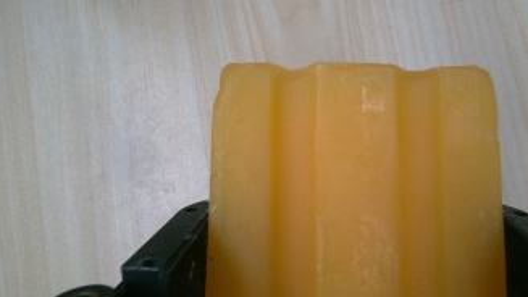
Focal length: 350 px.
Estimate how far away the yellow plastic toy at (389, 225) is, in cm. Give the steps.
Real size ≈ 6.5 cm
Opposite edges: (209, 225), (502, 225)
Apparent size = 502 - 209 = 293 px
Depth = focal length × real size / apparent size = 350 × 6.5 / 293 = 7.8 cm
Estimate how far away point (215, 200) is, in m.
0.079
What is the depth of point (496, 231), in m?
0.077
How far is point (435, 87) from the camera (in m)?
0.079
